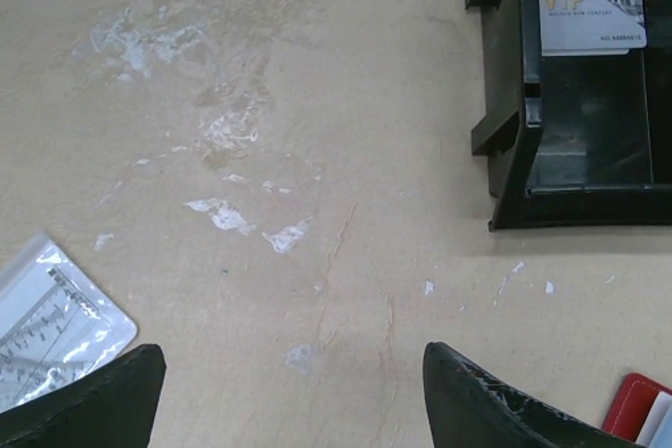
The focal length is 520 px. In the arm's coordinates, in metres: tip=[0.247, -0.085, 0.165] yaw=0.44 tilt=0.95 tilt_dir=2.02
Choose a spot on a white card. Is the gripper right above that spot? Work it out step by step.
White card: pixel (592, 3)
Spot straight below the gripper: (302, 341)
Error right in the image ≈ 0.175 m
Error up in the image ≈ 0.204 m
Image right, in the arm's axes = (cos(yaw), sin(yaw)) = (cos(0.44), sin(0.44)) = (0.905, 0.426)
Image up, in the arm's axes = (-sin(yaw), cos(yaw)) = (-0.426, 0.905)
Move = error right · image right + error up · image up = 0.175 · (0.905, 0.426) + 0.204 · (-0.426, 0.905) = (0.071, 0.259) m
Target = tip + move = (0.247, -0.085) + (0.071, 0.259) = (0.318, 0.174) m
Length of the move = √(0.071² + 0.259²) = 0.269 m
Lined up (within 0.02 m)? 0.269 ≥ 0.02, so no
